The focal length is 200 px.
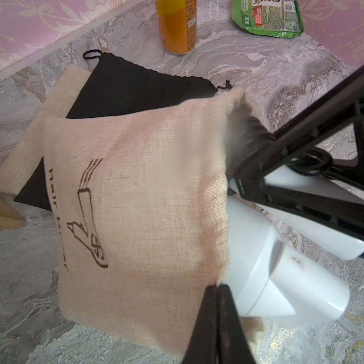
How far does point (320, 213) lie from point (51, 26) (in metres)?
0.510

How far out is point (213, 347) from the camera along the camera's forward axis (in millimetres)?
62

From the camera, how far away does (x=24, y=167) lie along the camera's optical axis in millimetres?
323

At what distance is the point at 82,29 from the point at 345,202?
0.509 m

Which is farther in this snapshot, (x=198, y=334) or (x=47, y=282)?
(x=47, y=282)

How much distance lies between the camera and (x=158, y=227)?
111 millimetres

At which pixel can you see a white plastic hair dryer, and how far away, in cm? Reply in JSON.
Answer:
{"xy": [264, 274], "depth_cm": 9.2}

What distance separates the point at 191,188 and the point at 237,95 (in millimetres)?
59

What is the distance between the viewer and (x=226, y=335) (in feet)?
0.212

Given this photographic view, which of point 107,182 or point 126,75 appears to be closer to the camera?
point 107,182

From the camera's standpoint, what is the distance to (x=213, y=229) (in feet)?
0.302

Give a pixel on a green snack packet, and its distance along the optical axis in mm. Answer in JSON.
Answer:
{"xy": [268, 17], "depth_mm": 392}

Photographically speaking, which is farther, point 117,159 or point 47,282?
point 47,282

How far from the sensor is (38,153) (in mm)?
328

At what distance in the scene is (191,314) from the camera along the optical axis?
0.321 feet

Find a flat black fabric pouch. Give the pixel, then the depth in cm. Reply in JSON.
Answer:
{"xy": [131, 91], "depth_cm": 34.1}

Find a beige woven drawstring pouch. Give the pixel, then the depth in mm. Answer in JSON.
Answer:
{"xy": [143, 205], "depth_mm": 120}

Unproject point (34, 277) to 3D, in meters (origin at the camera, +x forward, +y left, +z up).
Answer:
(0.285, 0.173, -0.107)

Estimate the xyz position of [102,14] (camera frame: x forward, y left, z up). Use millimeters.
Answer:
(438, 153, 313)

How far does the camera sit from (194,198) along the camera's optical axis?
10.1 cm

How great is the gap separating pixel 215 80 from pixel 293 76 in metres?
0.157
